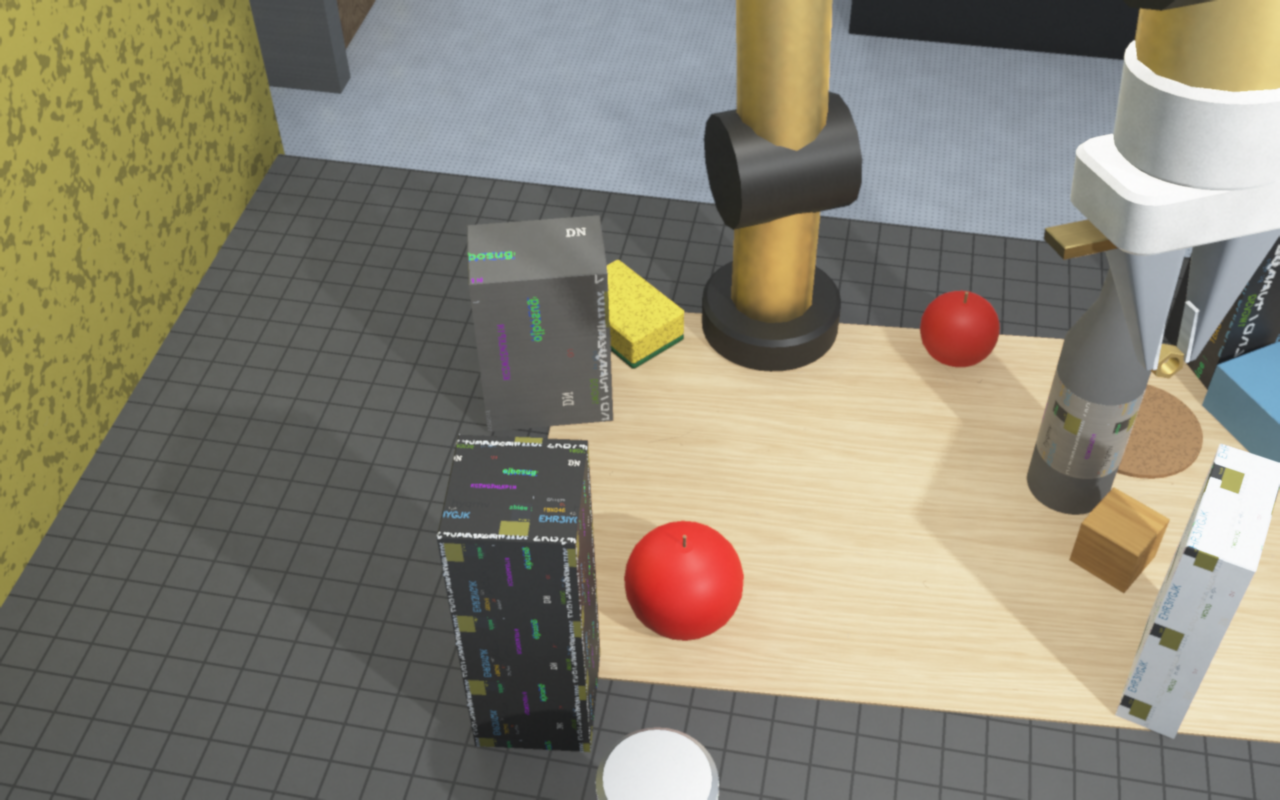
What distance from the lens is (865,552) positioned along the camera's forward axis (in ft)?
3.36

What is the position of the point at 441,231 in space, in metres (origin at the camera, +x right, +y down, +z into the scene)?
(-0.176, -0.150, 1.279)

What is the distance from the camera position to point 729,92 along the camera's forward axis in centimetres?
287.4

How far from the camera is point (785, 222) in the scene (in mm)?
1065

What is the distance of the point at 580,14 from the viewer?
121.31 inches

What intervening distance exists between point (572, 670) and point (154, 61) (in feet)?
1.96

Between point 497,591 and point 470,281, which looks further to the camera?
point 470,281

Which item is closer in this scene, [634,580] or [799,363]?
[634,580]

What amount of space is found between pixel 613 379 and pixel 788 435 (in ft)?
0.49

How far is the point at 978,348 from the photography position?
3.658ft

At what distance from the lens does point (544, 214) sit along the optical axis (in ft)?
4.24

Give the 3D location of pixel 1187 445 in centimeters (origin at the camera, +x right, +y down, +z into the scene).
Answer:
(41.2, 3.4, 108.4)

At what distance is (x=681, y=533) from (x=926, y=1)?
224.0 cm

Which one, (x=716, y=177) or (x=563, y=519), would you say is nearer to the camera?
(x=563, y=519)

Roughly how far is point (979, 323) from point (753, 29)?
0.30 metres

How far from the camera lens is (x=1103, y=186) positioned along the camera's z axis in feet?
1.83

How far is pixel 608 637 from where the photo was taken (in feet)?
3.20
